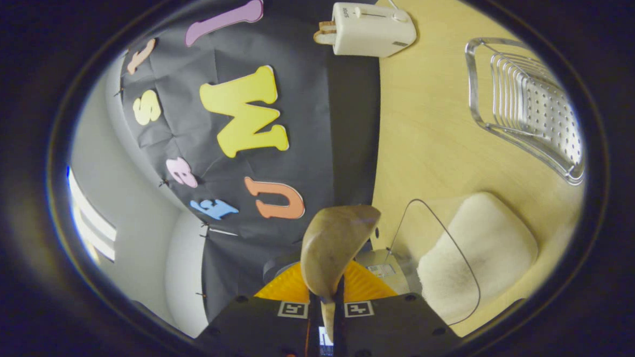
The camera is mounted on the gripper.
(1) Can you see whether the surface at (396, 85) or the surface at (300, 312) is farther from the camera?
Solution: The surface at (396, 85)
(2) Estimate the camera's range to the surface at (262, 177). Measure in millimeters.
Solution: 750 mm
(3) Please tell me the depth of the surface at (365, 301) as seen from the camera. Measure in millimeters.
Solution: 62 mm
